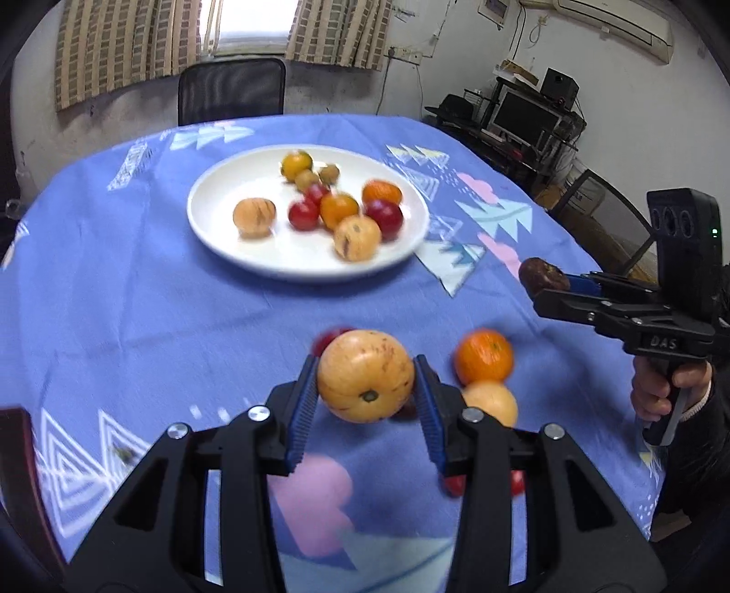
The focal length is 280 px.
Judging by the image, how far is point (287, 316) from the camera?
8.08 inches

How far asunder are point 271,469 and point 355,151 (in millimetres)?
479

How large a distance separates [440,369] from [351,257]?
0.117m

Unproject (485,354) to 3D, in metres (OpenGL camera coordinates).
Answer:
(0.085, -0.045, -0.180)

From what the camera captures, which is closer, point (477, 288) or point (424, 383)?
point (424, 383)

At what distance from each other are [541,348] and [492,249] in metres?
0.147

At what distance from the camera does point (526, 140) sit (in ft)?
4.353

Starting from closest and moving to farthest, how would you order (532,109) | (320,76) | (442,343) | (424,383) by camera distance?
(424,383), (442,343), (320,76), (532,109)

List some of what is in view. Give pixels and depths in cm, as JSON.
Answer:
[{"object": "worktop", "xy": [136, 283], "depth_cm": 18.7}, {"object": "yellow-orange fruit", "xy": [365, 374], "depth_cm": 9.9}, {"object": "white plate", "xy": [214, 228], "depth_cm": 23.9}]

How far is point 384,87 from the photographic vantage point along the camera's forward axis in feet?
4.043

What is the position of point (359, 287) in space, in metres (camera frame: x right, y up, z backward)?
(-0.005, 0.001, -0.241)

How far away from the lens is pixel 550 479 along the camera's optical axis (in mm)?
45

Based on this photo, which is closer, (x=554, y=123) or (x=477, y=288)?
(x=477, y=288)

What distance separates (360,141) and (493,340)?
0.436 m

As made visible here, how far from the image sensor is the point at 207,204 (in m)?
0.252

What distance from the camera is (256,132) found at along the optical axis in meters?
0.434

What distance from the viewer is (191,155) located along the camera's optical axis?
348mm

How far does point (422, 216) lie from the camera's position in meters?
0.286
